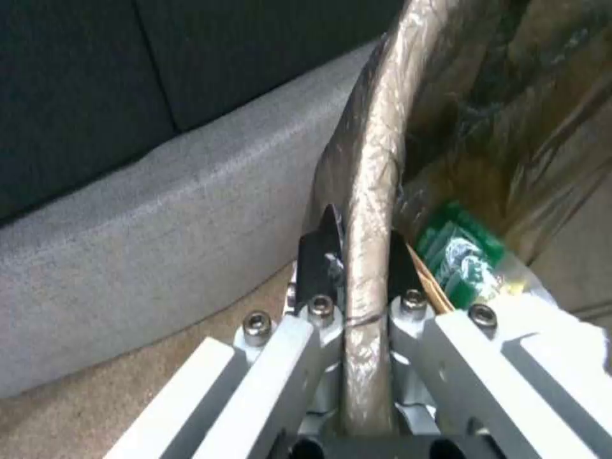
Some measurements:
- Distance from camera: which is greater, the spot at pixel (51, 378) or the spot at pixel (53, 298)?
= spot at pixel (51, 378)
- How far off is the spot at pixel (203, 18) from whoever took this picture, in cm?
= 26.1
- Using depth, how far is the spot at pixel (183, 126) from the spot at pixel (53, 298), in cm?
= 18.7
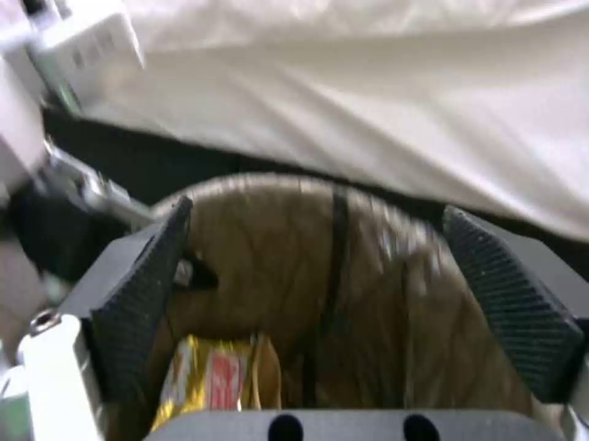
- Distance from camera: which is greater, the spot at pixel (370, 72) or the spot at pixel (137, 138)?
= spot at pixel (137, 138)
- How far off is the spot at pixel (284, 67) from whoever took this picture, in cm?
= 27.8
- Using depth, how far is the spot at pixel (284, 67) from the spot at pixel (137, 138), in cm?
= 18.7
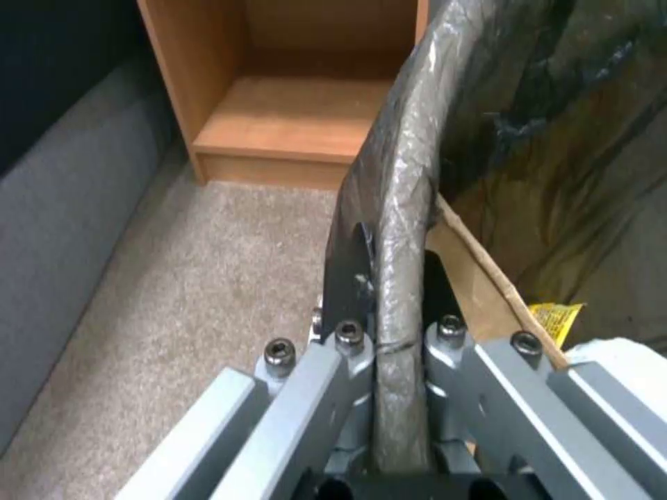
- Distance from camera: which is greater, the spot at pixel (117, 21) or the trash bin at pixel (406, 187)?
= spot at pixel (117, 21)
- How far off is the spot at pixel (64, 144) from whoever took this picture, in cm?
= 41.9
- Using depth, how far is the spot at pixel (64, 144) from the spot at pixel (117, 21), in cm?
= 17.2
